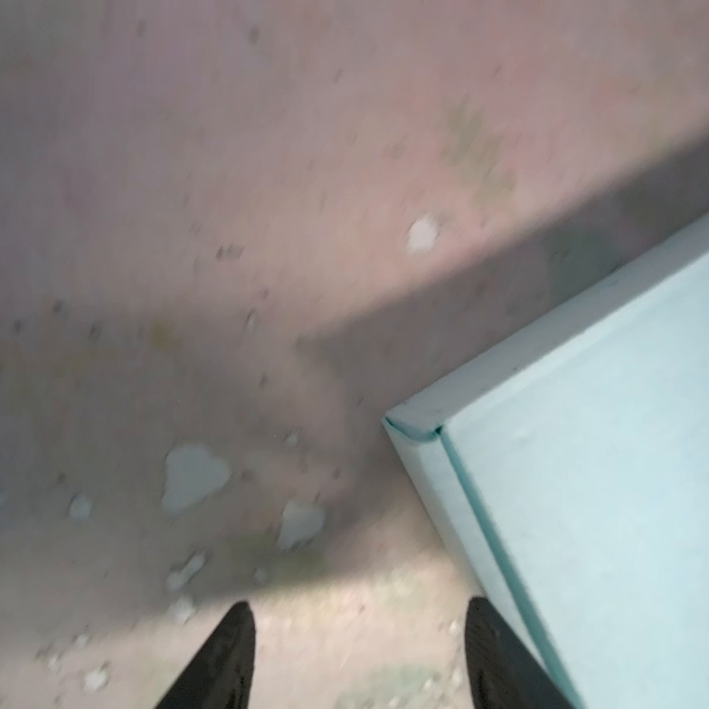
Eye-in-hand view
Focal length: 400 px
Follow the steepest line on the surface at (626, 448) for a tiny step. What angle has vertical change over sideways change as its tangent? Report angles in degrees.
Approximately 2°.
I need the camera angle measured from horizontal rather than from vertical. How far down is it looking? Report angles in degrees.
Approximately 81°.
